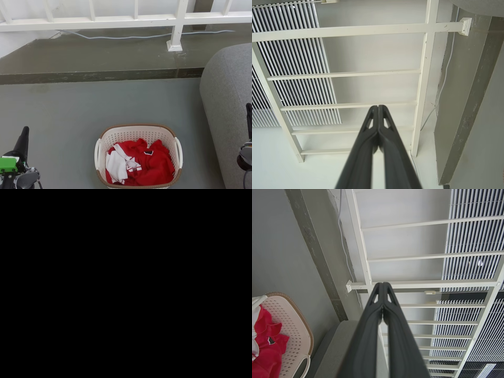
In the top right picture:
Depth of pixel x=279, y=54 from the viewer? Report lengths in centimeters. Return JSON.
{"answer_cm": 76.2}
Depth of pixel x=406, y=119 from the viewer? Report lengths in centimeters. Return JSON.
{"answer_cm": 115.9}
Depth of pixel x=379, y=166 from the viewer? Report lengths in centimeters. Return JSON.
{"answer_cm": 102.4}
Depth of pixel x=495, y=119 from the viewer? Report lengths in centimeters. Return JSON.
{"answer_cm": 60.2}
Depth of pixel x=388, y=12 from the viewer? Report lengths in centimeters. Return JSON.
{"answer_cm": 84.1}
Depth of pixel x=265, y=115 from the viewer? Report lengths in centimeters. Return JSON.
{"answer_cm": 109.6}
